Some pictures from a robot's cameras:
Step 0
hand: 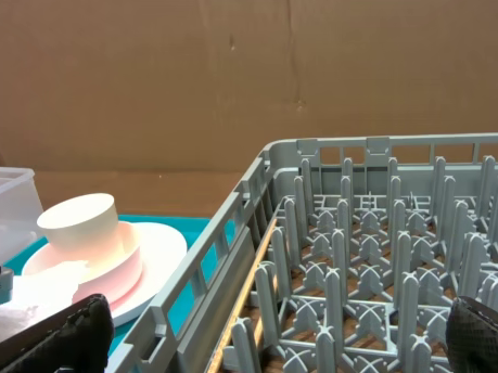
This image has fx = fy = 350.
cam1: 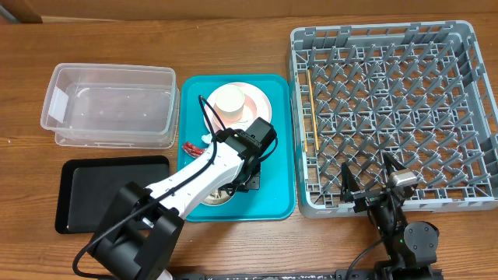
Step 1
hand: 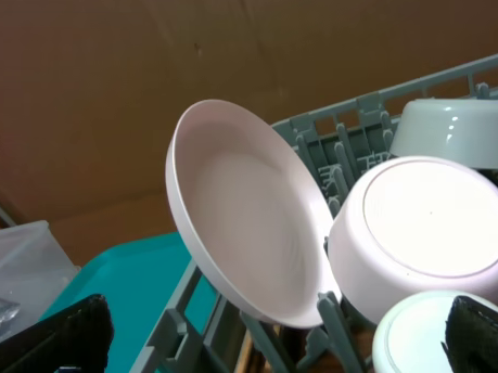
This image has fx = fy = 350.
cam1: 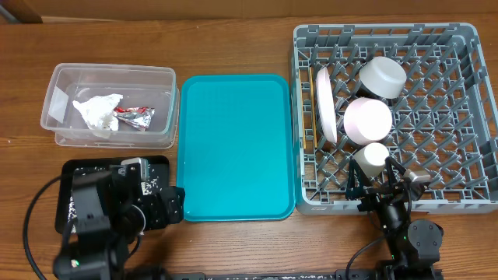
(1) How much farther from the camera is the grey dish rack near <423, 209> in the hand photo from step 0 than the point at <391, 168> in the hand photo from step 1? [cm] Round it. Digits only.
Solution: 23
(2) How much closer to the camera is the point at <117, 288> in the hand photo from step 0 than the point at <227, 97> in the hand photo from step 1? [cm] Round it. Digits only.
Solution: 26
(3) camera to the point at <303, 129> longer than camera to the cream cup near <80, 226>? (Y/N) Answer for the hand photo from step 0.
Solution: Y
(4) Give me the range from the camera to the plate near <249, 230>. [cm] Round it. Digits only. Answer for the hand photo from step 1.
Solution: 26
